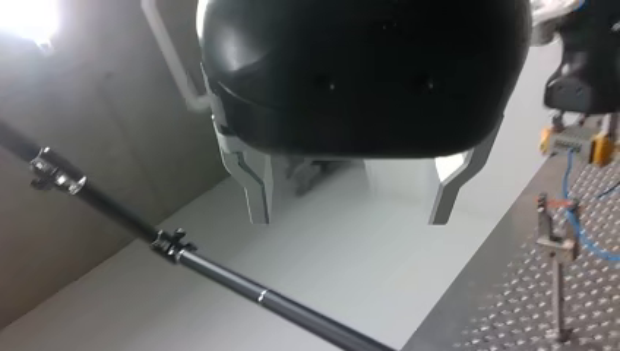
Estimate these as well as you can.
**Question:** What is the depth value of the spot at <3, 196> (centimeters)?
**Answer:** Approximately 190.3 centimeters

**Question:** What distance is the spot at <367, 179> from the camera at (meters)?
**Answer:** Approximately 2.247 meters

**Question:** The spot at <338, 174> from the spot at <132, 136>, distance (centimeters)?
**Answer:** Approximately 107.4 centimeters

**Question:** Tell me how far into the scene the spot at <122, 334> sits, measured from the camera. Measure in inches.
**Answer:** Approximately 69.0 inches

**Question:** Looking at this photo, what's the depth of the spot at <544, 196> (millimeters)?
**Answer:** Approximately 384 millimeters

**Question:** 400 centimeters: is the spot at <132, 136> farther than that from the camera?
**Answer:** No

